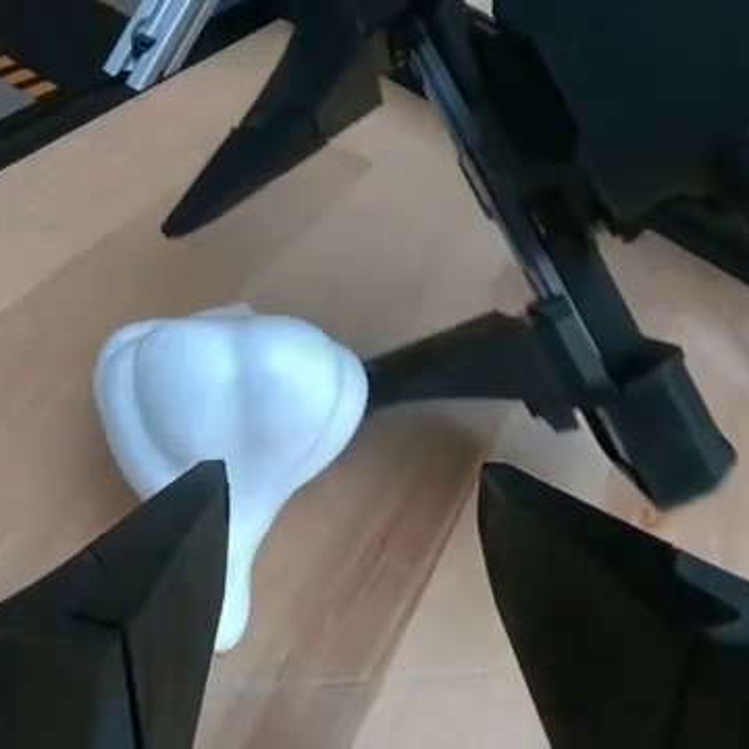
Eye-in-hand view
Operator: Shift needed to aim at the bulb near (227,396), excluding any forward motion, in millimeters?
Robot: Left by 23 mm, then up by 4 mm.
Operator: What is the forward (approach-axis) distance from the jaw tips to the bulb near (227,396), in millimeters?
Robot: Approx. 30 mm.
